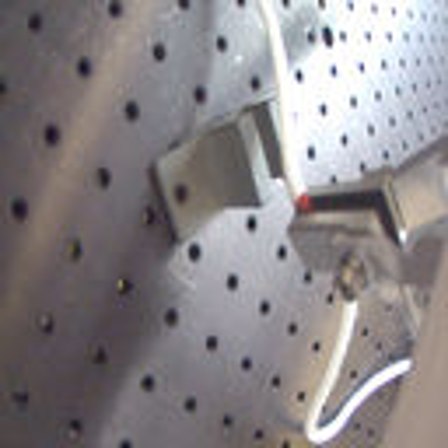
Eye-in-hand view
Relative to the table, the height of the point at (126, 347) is 0.0 centimetres.
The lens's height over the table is 14.2 centimetres.
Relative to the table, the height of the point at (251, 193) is 2.4 centimetres.
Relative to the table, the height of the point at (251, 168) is 2.7 centimetres.
